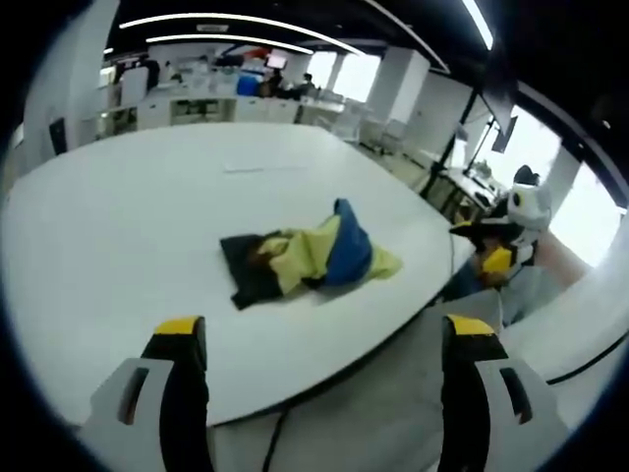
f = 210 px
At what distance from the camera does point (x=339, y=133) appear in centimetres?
236 cm
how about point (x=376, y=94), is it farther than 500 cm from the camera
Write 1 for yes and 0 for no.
0
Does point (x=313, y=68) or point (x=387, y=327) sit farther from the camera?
Point (x=313, y=68)
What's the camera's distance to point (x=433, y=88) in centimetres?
370 cm
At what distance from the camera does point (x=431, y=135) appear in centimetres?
418 cm
